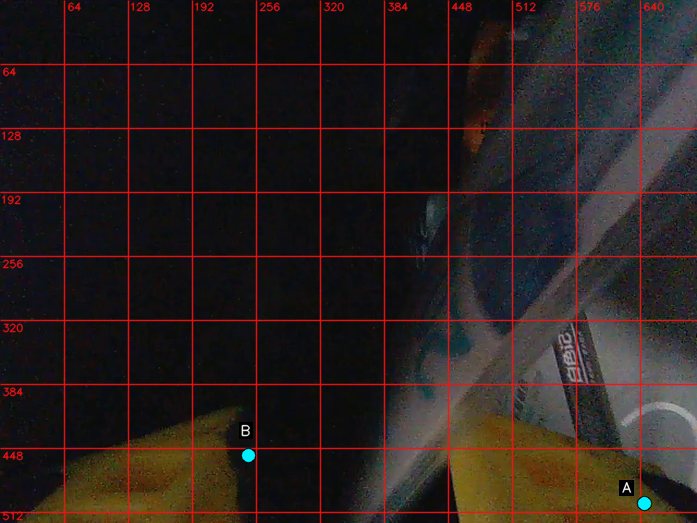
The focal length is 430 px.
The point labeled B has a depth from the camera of 90 mm.
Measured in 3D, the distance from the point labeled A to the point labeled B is 70 mm.
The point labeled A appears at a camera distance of 56 mm.
